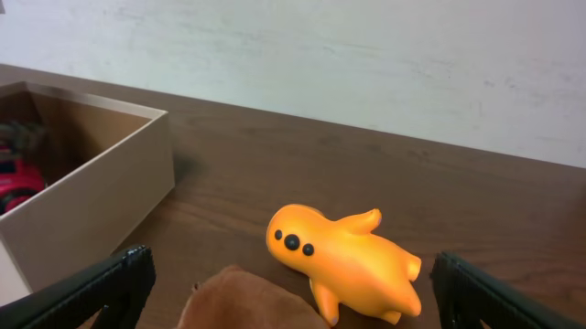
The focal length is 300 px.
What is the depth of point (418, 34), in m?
0.51
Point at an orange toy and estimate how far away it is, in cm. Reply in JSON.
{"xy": [359, 268], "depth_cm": 23.6}
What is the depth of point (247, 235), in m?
0.33
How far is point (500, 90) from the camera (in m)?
0.54
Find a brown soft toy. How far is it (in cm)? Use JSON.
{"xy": [236, 302], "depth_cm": 19.3}
